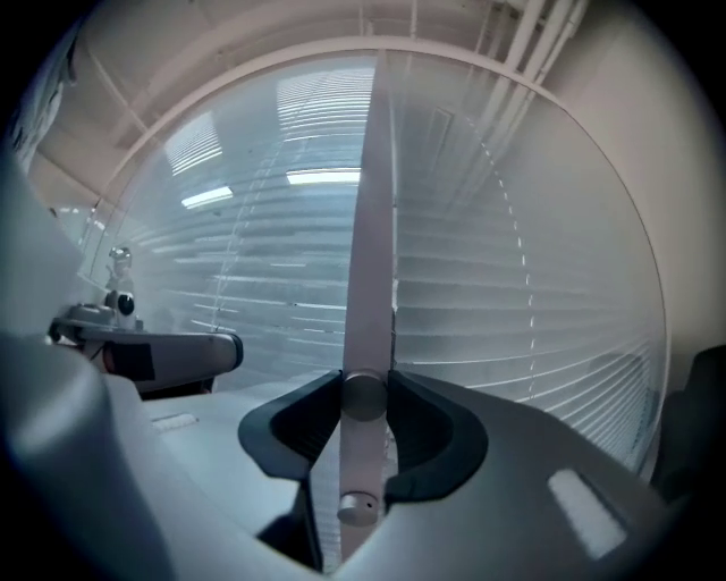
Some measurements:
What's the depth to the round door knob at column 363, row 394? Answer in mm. 96 mm
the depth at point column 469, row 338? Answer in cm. 13.6 cm
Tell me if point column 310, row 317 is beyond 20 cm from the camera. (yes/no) no
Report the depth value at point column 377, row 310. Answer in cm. 11.0 cm
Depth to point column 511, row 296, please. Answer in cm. 14.4 cm
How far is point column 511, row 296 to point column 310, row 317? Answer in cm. 20.0 cm
